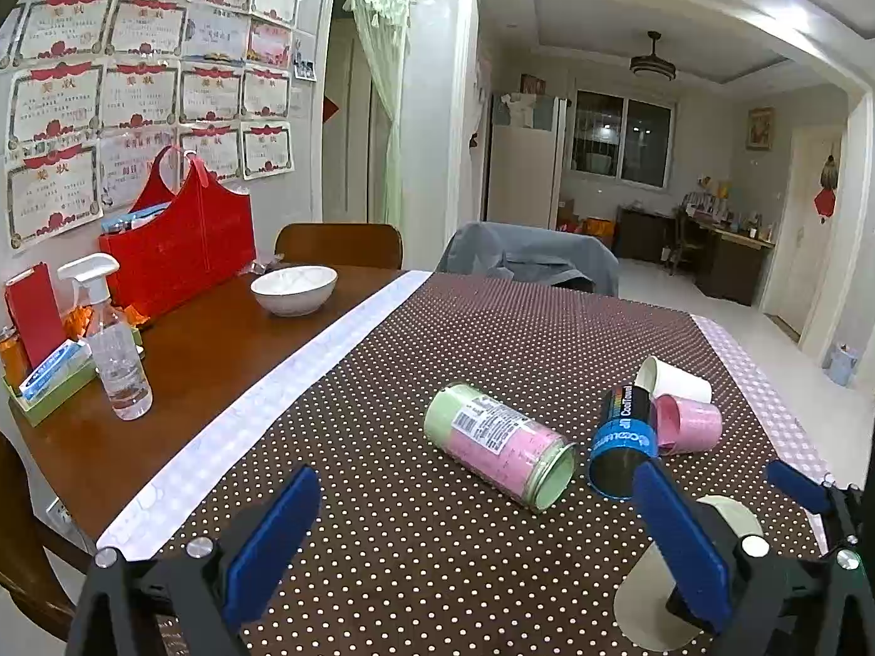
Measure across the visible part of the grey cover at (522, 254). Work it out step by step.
Actual span ≈ 48.9 cm
Edge pixels: (448, 244), (618, 268)
Span in pixels = √((618 - 448)² + (268 - 244)²) = 172 px
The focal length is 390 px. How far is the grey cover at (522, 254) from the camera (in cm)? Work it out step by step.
Depth = focal length · actual span / span in pixels = 390 · 48.9 / 172 = 110.9 cm
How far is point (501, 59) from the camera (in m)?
3.253
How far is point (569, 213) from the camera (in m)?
4.658
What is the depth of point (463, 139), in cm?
219.1
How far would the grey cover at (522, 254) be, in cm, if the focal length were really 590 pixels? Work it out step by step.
Depth = focal length · actual span / span in pixels = 590 · 48.9 / 172 = 167.7 cm
